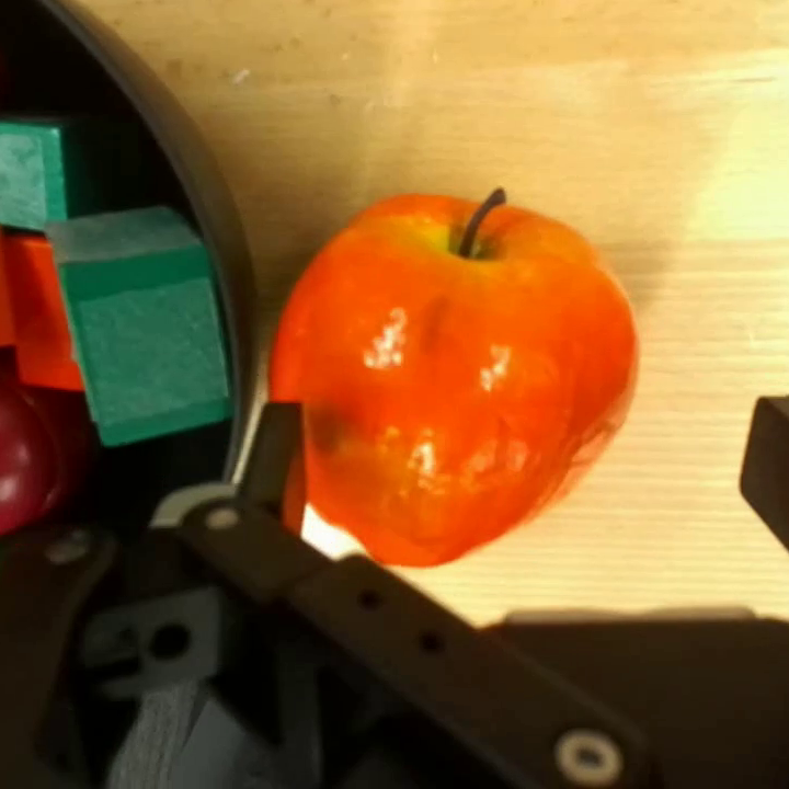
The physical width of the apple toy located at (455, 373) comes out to 81 mm.
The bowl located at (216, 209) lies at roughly 187 mm from the camera.
